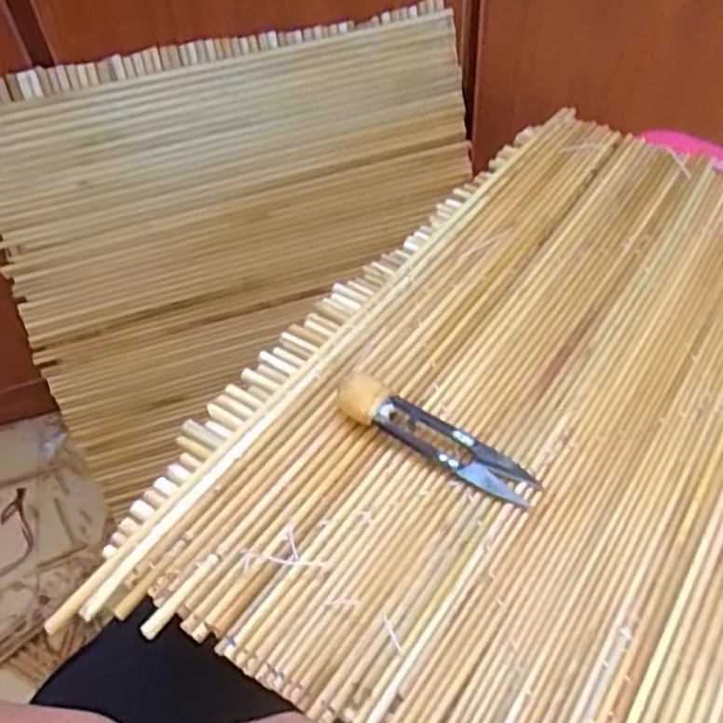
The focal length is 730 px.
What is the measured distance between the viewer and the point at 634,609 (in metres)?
0.289

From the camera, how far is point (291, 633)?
0.933 ft

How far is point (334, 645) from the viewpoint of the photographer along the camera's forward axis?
28.0cm

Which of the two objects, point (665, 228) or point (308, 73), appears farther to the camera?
point (308, 73)

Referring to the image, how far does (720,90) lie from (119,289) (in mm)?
716

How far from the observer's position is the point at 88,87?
61.0 cm

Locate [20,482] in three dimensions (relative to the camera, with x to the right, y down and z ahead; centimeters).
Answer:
(-41.1, 14.6, 87.9)

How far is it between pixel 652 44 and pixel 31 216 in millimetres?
661

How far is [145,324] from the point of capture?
710 millimetres

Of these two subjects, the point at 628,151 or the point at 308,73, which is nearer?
the point at 628,151

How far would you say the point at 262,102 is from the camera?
658mm

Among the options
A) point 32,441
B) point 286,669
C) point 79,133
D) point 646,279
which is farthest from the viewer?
point 32,441

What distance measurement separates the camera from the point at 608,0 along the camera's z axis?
0.740 metres

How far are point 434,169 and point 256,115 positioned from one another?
0.180 meters

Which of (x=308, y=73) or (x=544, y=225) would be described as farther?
(x=308, y=73)

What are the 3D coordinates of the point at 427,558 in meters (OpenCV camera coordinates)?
(0.028, 0.083, 0.306)

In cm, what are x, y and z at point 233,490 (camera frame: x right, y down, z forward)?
(-5.8, 5.8, 32.8)

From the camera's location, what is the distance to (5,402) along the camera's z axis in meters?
0.882

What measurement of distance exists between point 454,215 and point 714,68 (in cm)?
55.6

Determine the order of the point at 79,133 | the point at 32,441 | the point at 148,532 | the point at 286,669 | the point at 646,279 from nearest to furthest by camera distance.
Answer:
the point at 286,669, the point at 148,532, the point at 646,279, the point at 79,133, the point at 32,441

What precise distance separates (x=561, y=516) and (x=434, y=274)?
166mm

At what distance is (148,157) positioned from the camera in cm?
65.1

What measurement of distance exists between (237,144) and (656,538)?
512 mm
